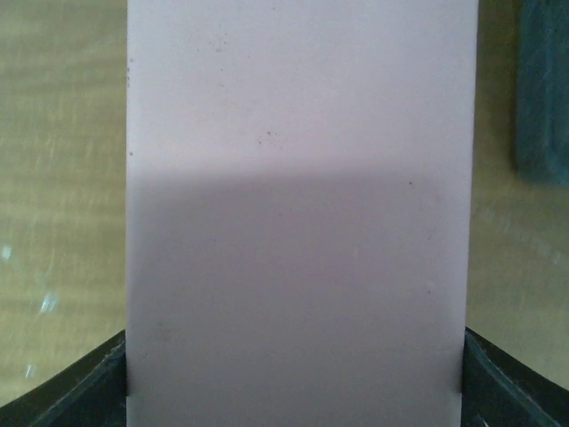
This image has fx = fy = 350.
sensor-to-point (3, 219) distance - 11.2 cm
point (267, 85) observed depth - 6.6 cm
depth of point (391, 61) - 6.4 cm
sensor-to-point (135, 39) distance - 6.7 cm
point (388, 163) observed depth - 6.4 cm
